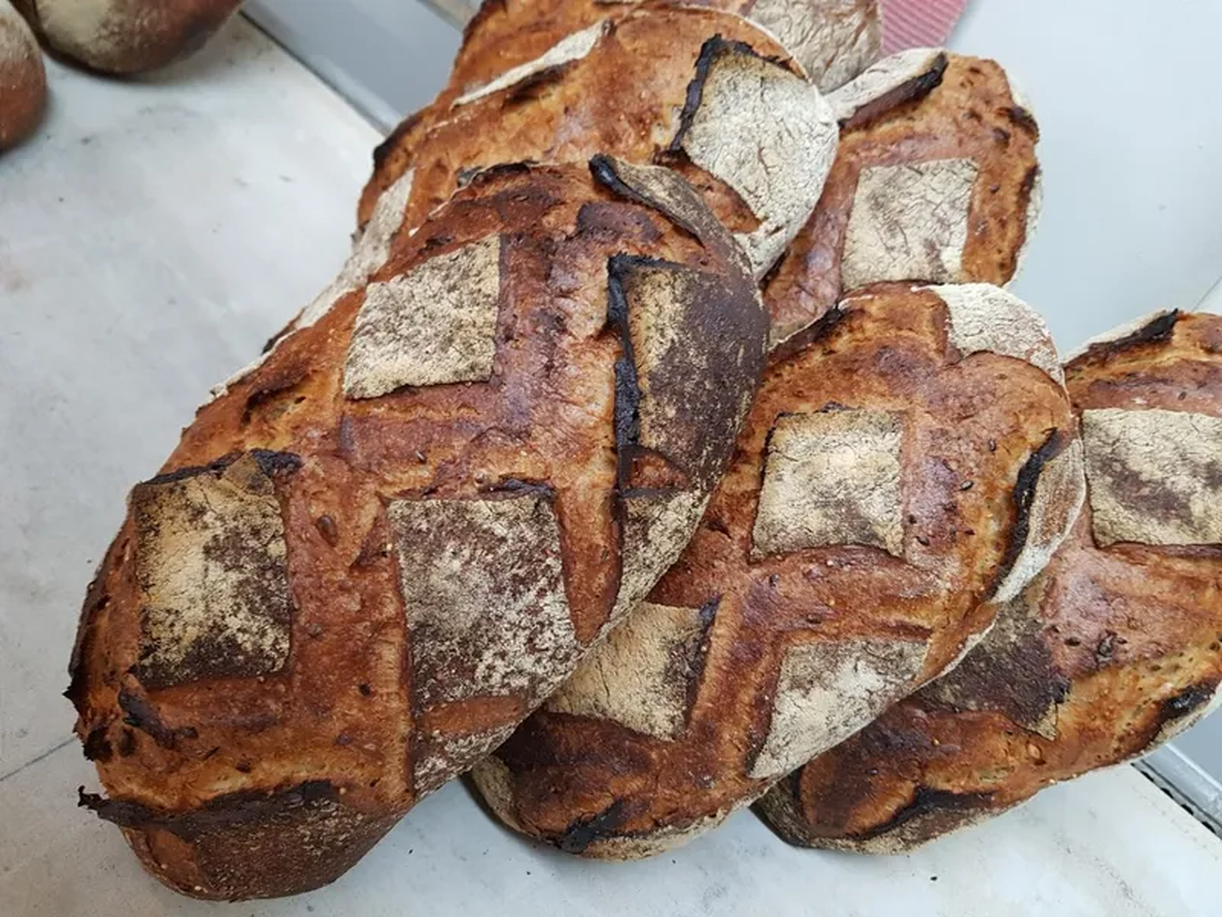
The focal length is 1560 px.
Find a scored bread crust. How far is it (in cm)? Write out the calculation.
Position in the image: (411, 520)
Edge pixels: (130, 838), (704, 208)
Size in pixels = sqrt((704 - 130)**2 + (838 - 208)**2) = 852 px
Physical size ~ 30.0 cm
Distance from the camera = focal length * physical size / size in pixels = 1560 * 30.0 / 852 = 54.9 cm
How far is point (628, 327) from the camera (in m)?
0.555
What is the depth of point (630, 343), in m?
0.554
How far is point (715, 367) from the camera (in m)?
0.574
